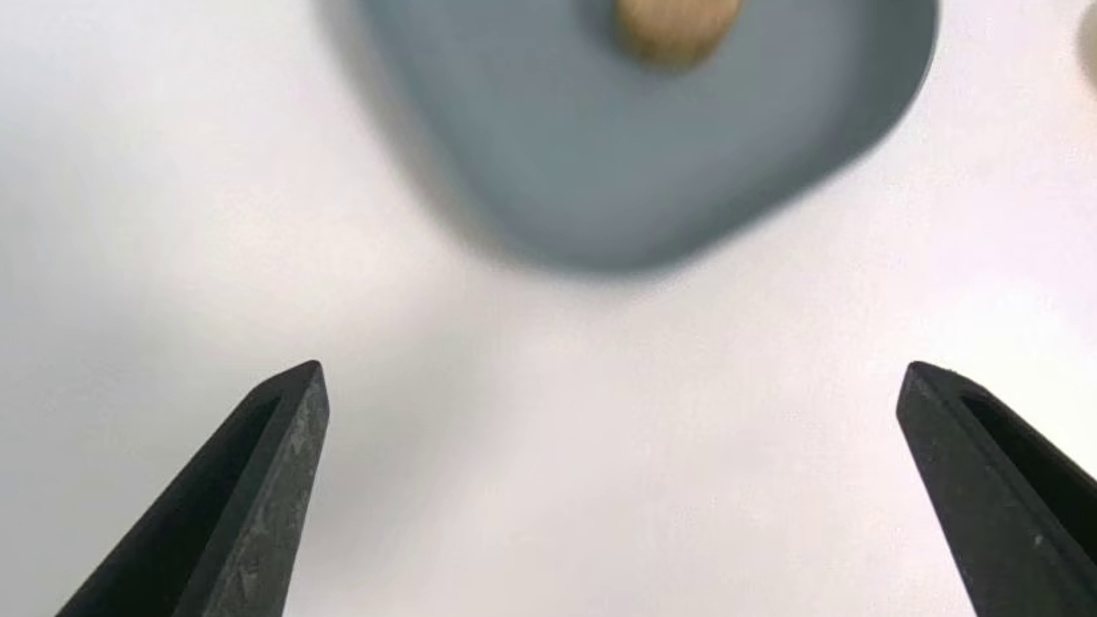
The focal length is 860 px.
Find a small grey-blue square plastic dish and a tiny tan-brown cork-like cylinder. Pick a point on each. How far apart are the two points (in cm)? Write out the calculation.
Small grey-blue square plastic dish: pixel (615, 159), depth ≈ 24.2 cm
Tiny tan-brown cork-like cylinder: pixel (680, 8), depth ≈ 22.2 cm
Difference in the image plane ≈ 3.7 cm
Depth difference = 24.2 - 22.2 = 2.0 cm
Total distance = √(difference in the image plane² + depth difference²) = √(3.7² + 2.0²) = 4.2 cm
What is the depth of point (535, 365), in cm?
24.7
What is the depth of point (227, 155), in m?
0.24
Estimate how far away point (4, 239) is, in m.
0.25
